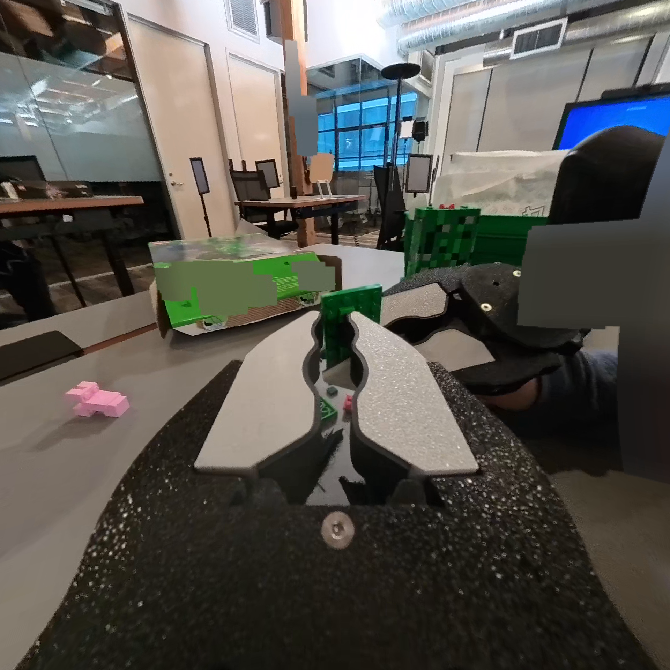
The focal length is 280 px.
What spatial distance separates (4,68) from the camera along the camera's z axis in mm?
2301

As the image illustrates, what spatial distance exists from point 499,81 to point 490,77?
0.163 metres

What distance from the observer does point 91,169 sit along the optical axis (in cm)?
287.2

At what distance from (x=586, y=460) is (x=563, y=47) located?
690.9cm

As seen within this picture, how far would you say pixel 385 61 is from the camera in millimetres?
4223

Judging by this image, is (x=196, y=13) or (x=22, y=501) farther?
(x=196, y=13)

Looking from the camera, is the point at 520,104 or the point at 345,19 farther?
the point at 520,104

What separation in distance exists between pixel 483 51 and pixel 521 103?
3.506ft

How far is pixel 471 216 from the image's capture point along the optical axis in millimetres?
314

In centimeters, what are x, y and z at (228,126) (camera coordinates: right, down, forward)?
(-145.3, -283.7, 383.1)

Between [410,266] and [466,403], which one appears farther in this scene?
[410,266]

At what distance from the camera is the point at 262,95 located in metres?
4.118

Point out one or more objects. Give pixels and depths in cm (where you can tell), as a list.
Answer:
- green block build (442,243): 32.7 cm
- pink lego pig (98,399): 23.6 cm
- small green nub (346,310)
- open set box (235,282)
- green plate (328,411): 23.1 cm

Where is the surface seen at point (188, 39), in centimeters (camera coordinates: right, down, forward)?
(-168.1, -338.7, 322.0)

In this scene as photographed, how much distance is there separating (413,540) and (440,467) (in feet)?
0.064

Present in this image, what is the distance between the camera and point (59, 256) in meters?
1.991

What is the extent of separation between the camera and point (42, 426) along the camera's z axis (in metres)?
0.231

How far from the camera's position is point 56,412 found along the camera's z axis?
0.244 m
